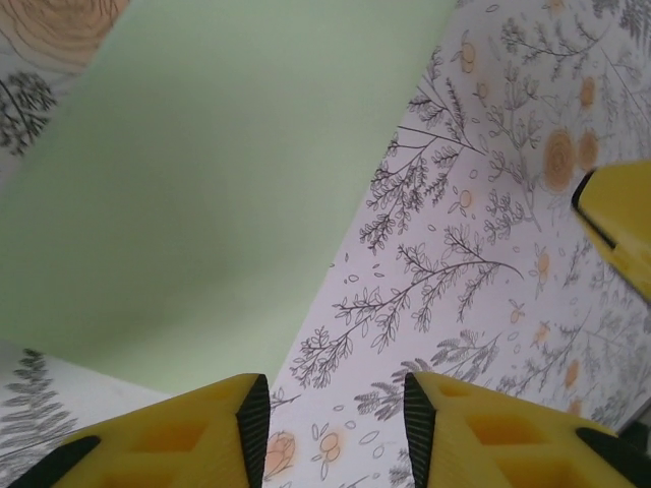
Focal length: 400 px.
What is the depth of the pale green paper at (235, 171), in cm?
12.8
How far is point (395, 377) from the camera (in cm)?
18.5
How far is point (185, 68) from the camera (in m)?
0.117
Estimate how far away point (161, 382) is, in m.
0.123
